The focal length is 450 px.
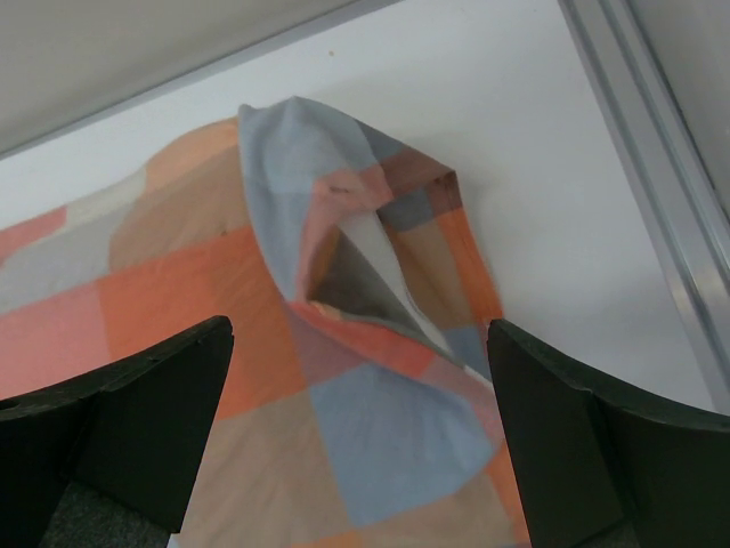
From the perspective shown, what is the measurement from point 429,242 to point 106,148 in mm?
421

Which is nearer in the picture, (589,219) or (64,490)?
(64,490)

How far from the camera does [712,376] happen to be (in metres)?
0.360

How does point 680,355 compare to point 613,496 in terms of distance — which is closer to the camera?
point 613,496

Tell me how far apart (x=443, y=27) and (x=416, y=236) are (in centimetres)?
23.3

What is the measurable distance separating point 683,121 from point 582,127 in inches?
3.53

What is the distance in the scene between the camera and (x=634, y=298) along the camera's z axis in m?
0.381

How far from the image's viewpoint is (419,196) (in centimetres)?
40.4

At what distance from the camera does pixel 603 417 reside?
0.075 metres

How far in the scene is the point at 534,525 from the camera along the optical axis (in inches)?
4.22

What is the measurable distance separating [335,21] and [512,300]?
0.361m

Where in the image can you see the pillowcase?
(205, 297)

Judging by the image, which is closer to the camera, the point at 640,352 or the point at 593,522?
the point at 593,522

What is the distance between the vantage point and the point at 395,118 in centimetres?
45.7

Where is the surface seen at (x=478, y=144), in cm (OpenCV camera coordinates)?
(10.0, -12.2, 43.3)

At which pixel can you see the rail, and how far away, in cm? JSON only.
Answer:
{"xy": [650, 148], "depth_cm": 40.1}

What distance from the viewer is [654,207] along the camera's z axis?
1.286 ft

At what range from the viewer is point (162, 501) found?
0.338ft

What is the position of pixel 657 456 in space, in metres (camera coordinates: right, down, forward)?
(0.038, 0.025, 0.060)
